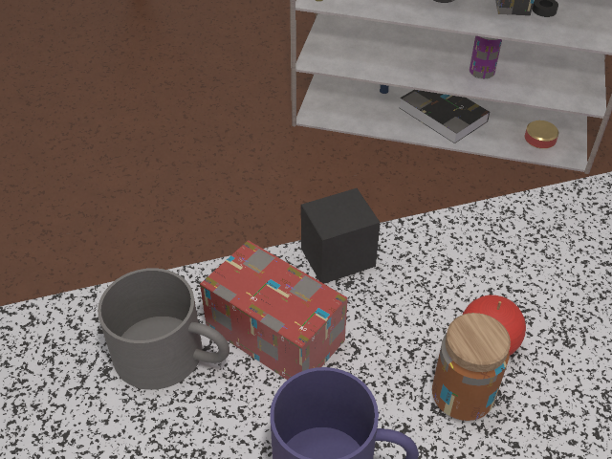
I want to know how far the mug at pixel 151,316 is from the camera. Roughly is fine. Don't use digits. Eighty centimetres
Say which is nearer to the lens: the box at pixel 339,235 or the jar at pixel 470,366. The jar
Give me the range from the camera to the spot at pixel 509,445. Roughly is fine. Don't use digits. Seventy centimetres
Looking at this photo, what's the depth of the spot at pixel 52,64? Roughly is fine. Don't use digits. Two hundred thirty centimetres
Measure the jar at pixel 470,366 to the spot at pixel 36,135, straight line. Roughly is fine. Don't use digits. One hundred seventy centimetres
